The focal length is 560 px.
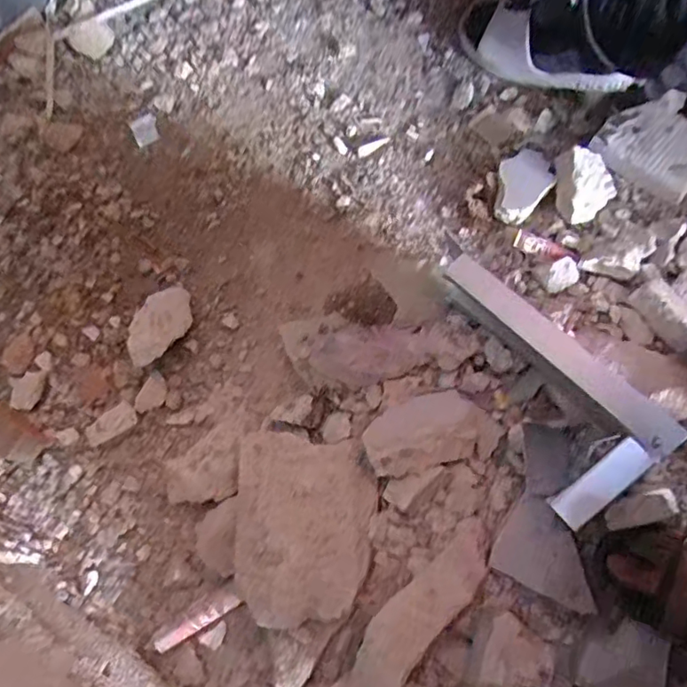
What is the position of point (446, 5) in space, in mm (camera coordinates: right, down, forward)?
(144, -474, 785)

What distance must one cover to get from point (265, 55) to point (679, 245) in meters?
0.671

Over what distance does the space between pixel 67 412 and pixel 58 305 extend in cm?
15.3

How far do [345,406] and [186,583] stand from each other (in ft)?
0.873

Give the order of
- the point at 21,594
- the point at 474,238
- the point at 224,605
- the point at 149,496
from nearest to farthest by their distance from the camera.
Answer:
the point at 21,594
the point at 224,605
the point at 149,496
the point at 474,238

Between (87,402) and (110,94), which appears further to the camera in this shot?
(110,94)

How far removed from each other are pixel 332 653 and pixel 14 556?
1.153 ft

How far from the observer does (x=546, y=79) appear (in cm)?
79.8

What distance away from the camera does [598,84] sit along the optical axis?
29.19 inches

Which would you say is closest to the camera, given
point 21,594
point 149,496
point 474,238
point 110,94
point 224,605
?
point 21,594

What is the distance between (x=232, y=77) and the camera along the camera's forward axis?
2.915 feet

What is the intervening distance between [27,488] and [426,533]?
485 mm

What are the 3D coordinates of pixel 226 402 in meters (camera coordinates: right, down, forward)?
(-0.147, 0.074, 0.704)

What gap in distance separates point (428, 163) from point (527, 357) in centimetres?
31.9

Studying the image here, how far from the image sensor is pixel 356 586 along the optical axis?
57.1 cm

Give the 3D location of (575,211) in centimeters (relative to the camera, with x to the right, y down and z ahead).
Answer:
(30.0, -17.0, 72.2)

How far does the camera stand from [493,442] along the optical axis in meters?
0.620

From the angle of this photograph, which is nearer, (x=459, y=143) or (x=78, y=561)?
(x=78, y=561)

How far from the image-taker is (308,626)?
1.885 feet

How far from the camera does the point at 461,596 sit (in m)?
0.508

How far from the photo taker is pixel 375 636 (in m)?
0.529

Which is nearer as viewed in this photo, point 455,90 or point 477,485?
point 477,485

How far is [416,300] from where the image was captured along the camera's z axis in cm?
70.6
